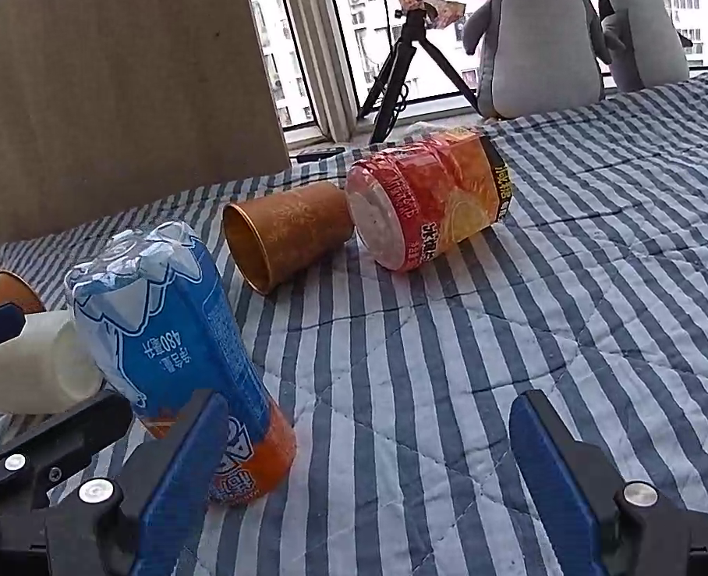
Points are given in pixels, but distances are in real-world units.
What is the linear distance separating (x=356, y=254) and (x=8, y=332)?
10.20 inches

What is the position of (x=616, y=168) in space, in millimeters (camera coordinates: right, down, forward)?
(250, -112, 400)

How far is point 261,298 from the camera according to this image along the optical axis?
360 millimetres

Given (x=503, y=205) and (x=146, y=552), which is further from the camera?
(x=503, y=205)

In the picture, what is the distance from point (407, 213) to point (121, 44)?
50.9cm

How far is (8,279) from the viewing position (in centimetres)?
36.3

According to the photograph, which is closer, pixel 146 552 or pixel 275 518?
pixel 146 552

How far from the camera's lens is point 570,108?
556 millimetres

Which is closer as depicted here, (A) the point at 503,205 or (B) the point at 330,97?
(A) the point at 503,205

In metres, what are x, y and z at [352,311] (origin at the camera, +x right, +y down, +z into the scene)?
(-0.001, 0.016, 0.319)

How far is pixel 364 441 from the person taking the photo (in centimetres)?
22.6

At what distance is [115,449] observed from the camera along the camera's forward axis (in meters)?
0.252

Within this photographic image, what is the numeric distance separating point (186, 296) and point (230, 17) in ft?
1.676

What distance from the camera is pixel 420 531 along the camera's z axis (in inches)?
7.04

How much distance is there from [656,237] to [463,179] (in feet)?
0.491

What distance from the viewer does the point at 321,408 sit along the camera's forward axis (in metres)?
0.252

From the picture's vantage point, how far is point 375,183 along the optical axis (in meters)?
0.304

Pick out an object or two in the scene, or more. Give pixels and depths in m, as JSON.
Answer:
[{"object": "orange bottle", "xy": [427, 204], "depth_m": 0.301}]
